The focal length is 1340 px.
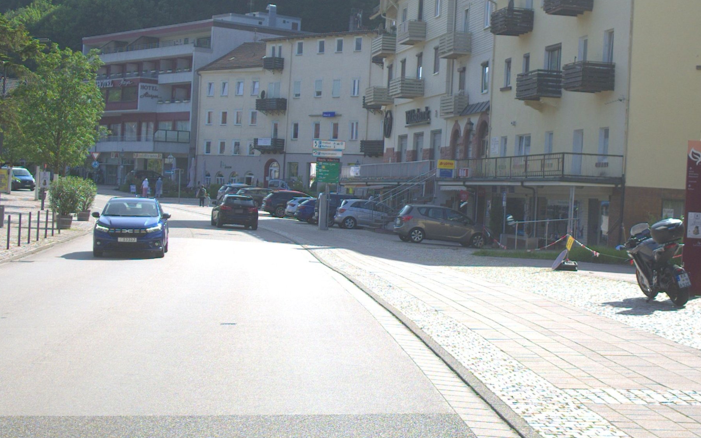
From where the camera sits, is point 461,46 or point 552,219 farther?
point 461,46

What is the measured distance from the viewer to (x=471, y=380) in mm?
11605

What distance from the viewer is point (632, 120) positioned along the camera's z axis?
49.4 metres

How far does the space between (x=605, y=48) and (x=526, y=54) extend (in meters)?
9.91

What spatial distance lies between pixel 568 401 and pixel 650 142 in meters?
39.5

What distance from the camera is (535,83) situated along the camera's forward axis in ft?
188

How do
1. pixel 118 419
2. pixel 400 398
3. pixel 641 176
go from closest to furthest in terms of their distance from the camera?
1. pixel 118 419
2. pixel 400 398
3. pixel 641 176

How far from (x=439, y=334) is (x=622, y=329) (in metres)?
2.57

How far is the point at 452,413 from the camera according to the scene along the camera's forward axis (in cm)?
968

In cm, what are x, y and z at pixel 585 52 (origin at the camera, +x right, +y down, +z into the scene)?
(959, -674, 5444)

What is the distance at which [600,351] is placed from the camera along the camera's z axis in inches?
556

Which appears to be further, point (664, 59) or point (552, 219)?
point (552, 219)

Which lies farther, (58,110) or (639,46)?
(58,110)

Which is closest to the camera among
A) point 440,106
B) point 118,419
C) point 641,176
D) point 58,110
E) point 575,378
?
point 118,419

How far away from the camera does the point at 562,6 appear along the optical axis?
53.5 m

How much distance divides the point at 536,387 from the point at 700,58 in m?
39.9

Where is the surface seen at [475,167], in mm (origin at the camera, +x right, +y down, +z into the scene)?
(5663, -2294, 60177)

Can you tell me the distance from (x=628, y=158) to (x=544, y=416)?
40928mm

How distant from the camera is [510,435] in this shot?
9021 millimetres

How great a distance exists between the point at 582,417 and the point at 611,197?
138ft

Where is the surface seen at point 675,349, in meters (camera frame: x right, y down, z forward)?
(3.55, 1.42, 14.58)

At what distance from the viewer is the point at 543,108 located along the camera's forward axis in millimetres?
59222

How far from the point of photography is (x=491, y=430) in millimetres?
9129
